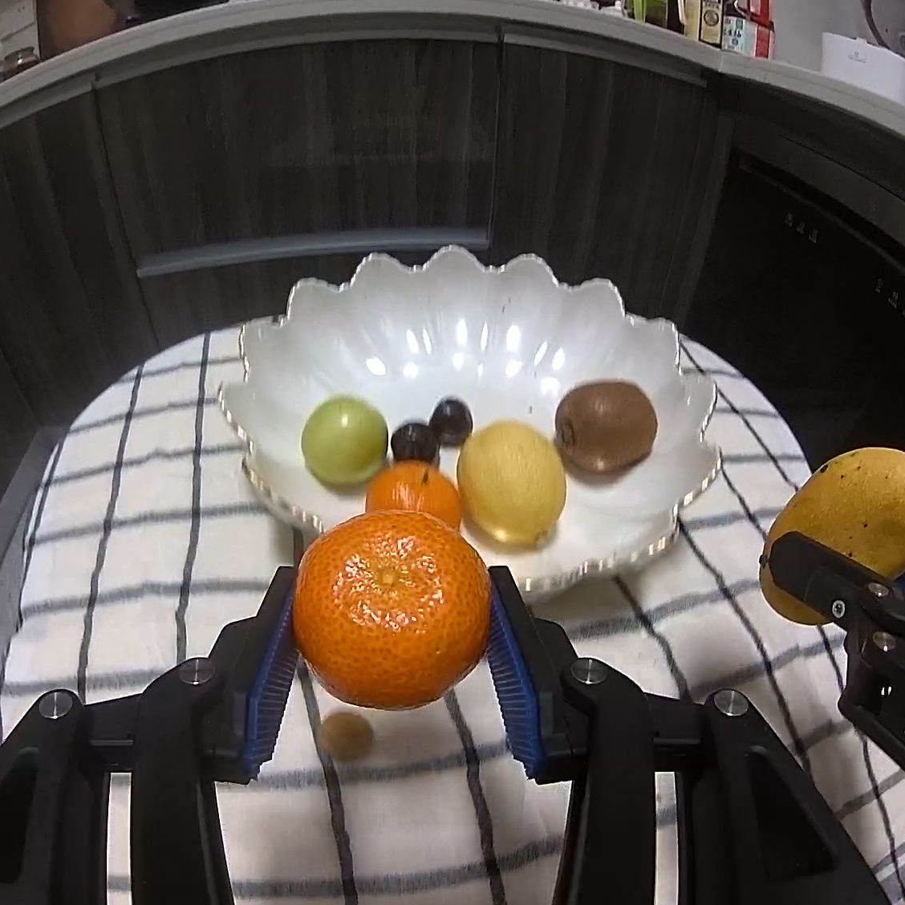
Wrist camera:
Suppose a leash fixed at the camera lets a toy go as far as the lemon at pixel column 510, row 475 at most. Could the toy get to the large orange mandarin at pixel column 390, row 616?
Yes
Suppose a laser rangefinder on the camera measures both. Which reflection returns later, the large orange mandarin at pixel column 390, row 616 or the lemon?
The lemon
